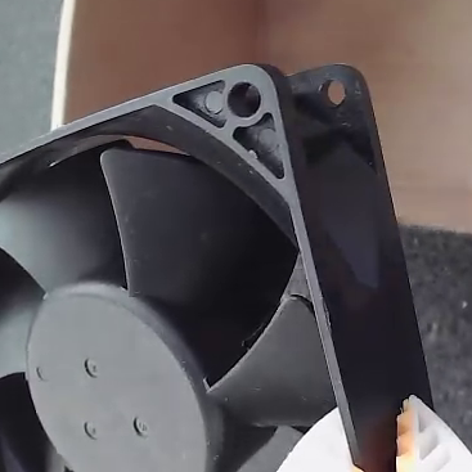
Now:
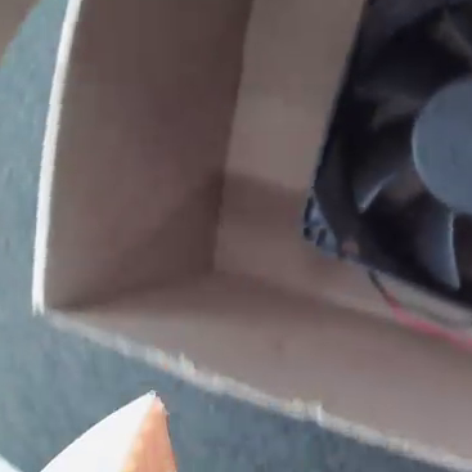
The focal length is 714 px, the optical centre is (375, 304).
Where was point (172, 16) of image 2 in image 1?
out of view
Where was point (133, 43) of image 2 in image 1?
out of view
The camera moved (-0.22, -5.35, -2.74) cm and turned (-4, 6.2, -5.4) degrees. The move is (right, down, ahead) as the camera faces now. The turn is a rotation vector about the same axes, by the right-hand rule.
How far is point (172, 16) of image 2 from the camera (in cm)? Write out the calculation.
Match in image 1: out of view, so can't triangulate
Depth: about 19.4 cm
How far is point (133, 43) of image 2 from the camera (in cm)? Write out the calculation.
Match in image 1: out of view, so can't triangulate
Depth: about 18.2 cm
